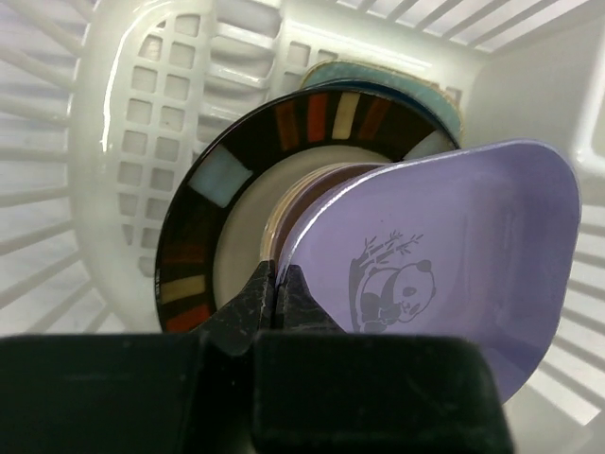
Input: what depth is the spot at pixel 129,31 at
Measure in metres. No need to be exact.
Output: The spot at pixel 129,31 sits about 0.24 m away.
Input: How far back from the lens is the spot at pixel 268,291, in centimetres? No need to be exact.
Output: Estimated at 11 cm.
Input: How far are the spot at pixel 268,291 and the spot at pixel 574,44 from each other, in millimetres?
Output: 250 mm or so.
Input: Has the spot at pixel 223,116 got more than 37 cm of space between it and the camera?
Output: no
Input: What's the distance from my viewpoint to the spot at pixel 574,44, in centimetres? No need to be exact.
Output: Roughly 23 cm from the viewpoint.
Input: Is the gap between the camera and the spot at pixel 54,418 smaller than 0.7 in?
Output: no
